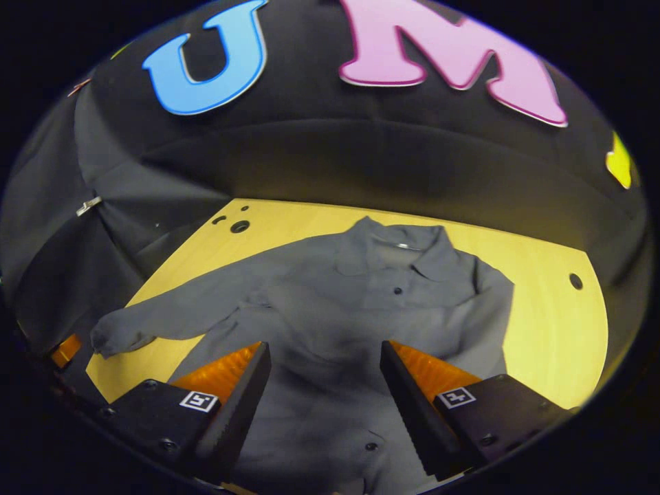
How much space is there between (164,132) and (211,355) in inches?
23.78

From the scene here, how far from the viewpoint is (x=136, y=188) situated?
503 mm

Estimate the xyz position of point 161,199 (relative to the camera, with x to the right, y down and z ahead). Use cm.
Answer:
(-57.3, -19.3, 57.8)

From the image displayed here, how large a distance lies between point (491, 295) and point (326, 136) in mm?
408

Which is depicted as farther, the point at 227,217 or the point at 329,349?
the point at 227,217

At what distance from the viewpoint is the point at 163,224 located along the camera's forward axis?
643 millimetres

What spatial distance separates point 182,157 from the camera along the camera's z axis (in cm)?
47.1

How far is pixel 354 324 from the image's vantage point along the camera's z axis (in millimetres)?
286

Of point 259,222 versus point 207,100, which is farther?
point 259,222

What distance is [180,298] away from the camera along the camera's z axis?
13.39 inches

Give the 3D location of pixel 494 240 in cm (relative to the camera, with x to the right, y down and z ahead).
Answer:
(37.0, -2.1, 39.3)

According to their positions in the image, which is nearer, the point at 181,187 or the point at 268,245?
the point at 268,245

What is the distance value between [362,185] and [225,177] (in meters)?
0.371

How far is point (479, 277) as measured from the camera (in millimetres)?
312

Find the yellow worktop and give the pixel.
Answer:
(551, 324)

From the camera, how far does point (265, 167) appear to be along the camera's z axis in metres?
0.461

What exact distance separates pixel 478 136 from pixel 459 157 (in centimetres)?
6.1

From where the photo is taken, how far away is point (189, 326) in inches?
11.66
